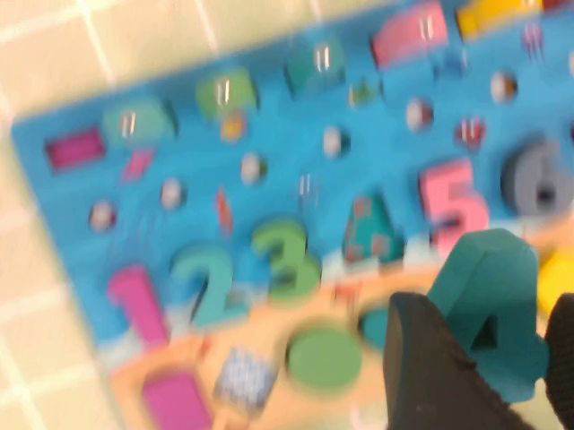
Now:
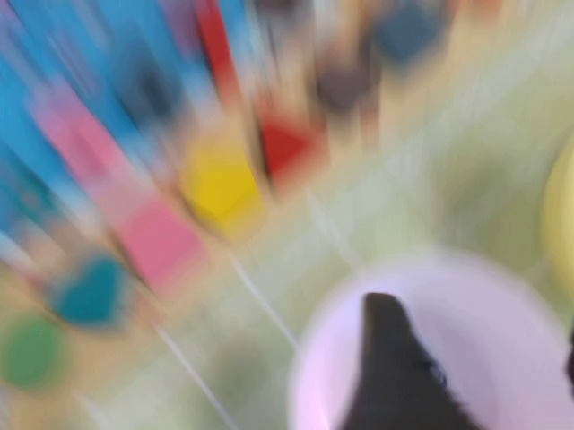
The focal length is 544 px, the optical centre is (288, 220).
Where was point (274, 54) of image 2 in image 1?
out of view
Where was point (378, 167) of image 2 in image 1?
out of view
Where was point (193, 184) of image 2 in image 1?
[546, 279]
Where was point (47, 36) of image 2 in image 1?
[460, 72]
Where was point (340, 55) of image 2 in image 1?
out of view
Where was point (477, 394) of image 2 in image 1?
out of view
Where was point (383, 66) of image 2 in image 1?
out of view
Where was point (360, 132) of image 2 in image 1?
out of view
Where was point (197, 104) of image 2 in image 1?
out of view
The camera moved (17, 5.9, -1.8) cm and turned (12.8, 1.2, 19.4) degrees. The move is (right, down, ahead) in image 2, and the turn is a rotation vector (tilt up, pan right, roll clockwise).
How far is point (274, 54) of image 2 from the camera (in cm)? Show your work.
Match in image 1: out of view, so can't triangulate
Estimated depth ≈ 27.6 cm
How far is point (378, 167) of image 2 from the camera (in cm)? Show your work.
Match in image 1: out of view, so can't triangulate
Estimated depth ≈ 26.9 cm
